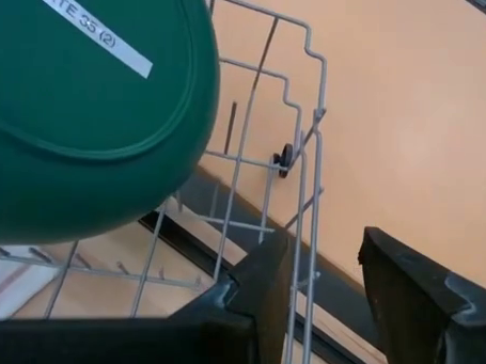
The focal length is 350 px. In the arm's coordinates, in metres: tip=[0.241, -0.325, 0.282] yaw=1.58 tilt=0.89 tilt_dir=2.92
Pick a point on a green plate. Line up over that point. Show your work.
Green plate: at (38, 50)
Going straight down, the gripper lands at: (228, 336)
Offset right in the image ≈ -0.111 m
Offset up in the image ≈ 0.078 m
Image right, in the arm's axes = (cos(yaw), sin(yaw)) = (cos(1.58), sin(1.58)) = (-0.009, 1.000)
Image up, in the arm's axes = (-sin(yaw), cos(yaw)) = (-1.000, -0.009)
Move = offset right × image right + offset up × image up = -0.111 × (-0.009, 1.000) + 0.078 × (-1.000, -0.009) = (-0.077, -0.112) m
New position = tip + move = (0.241, -0.325) + (-0.077, -0.112) = (0.164, -0.437) m
Distance to move = √((-0.077)² + (-0.112)²) = 0.136 m
Lined up already (within 0.02 m)? 0.136 ≥ 0.02, so no
